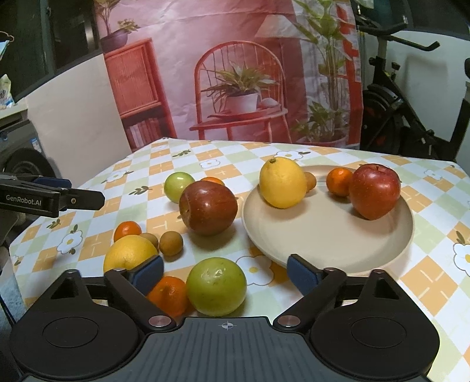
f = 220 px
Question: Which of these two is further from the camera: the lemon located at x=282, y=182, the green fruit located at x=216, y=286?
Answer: lemon

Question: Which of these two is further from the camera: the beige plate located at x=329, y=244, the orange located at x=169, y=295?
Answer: beige plate

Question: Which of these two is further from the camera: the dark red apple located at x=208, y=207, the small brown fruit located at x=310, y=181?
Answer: small brown fruit

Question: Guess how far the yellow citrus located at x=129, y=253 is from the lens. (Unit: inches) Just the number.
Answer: 7

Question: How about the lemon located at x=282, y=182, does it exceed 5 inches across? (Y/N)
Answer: N

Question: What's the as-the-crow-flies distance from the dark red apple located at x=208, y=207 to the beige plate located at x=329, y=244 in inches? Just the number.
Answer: 5

